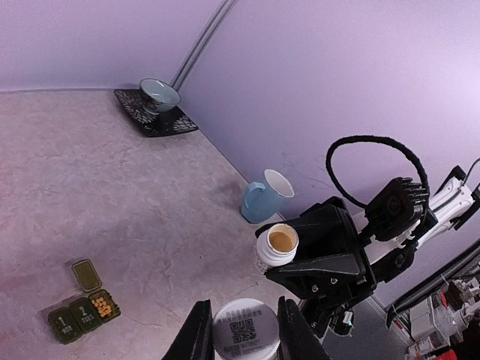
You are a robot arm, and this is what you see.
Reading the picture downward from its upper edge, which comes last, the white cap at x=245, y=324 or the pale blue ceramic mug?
the white cap

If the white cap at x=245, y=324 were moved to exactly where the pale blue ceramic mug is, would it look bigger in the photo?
no

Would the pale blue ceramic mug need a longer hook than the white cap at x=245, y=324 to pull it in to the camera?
yes

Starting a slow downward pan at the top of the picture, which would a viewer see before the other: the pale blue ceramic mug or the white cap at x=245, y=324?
the pale blue ceramic mug

